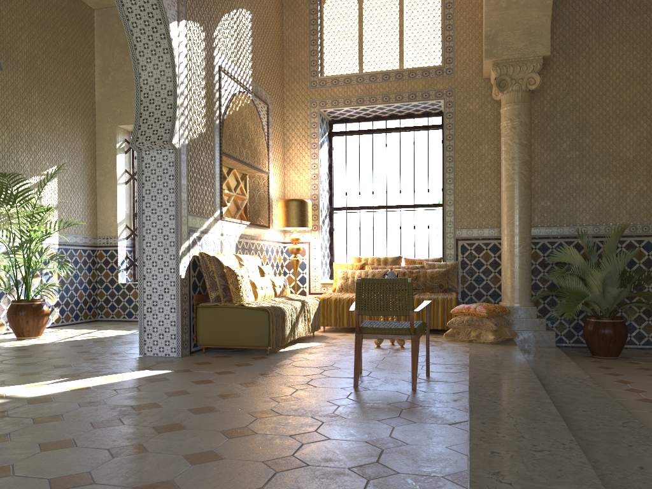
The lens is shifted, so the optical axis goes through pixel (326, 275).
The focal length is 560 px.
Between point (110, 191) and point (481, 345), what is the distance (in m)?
10.0

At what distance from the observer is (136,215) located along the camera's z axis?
14868mm

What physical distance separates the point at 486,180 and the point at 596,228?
243 centimetres

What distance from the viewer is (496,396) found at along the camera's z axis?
5.72m

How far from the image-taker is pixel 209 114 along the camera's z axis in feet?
30.9

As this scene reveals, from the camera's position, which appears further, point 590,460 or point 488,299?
point 488,299

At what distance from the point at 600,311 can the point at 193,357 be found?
24.2 feet

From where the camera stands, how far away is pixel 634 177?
37.3 feet

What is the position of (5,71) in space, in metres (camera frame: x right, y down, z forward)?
(-6.62, -4.22, 11.65)

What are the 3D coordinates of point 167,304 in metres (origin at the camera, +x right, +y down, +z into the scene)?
(-2.38, 0.42, 8.44)

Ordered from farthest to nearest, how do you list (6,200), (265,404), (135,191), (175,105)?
(135,191) → (6,200) → (175,105) → (265,404)

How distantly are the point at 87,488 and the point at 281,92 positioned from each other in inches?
437

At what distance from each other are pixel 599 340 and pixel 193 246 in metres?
7.30

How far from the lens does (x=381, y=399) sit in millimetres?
5629

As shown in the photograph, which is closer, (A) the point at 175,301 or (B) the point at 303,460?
(B) the point at 303,460

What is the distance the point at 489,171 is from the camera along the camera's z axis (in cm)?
1207

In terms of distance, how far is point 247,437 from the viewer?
173 inches

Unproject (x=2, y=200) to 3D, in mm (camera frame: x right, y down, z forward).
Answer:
(-6078, -1425, 10604)

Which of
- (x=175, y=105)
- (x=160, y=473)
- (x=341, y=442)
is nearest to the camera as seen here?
(x=160, y=473)

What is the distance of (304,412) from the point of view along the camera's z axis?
514 centimetres

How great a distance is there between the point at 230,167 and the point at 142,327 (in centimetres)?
384

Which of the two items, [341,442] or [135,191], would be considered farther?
[135,191]

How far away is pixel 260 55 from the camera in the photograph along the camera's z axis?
1171 cm
